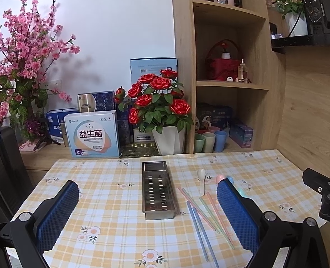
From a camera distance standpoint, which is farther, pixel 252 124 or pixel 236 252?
pixel 252 124

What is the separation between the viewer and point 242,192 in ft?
1.792

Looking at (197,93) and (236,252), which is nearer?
(236,252)

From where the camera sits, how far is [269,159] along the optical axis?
0.764 metres

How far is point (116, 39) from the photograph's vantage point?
2.999 ft

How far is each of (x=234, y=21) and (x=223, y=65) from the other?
0.917 ft

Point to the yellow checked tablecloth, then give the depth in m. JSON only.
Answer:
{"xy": [106, 225], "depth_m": 0.417}

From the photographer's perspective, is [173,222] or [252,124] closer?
[173,222]

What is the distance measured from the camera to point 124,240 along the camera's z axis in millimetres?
373

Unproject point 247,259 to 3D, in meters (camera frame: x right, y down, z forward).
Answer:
(0.213, 0.305, 0.296)

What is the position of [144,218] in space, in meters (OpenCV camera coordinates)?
(-0.054, 0.248, 0.453)

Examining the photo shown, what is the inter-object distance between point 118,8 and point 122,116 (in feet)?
2.314

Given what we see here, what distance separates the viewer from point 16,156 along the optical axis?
0.627 m

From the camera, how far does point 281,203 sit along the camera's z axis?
18.30 inches

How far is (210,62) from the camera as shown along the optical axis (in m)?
0.906

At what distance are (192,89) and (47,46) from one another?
771 mm

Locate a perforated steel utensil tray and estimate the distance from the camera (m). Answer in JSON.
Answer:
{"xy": [158, 190], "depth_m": 0.578}

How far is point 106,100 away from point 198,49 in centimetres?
63.4

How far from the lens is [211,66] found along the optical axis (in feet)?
2.978
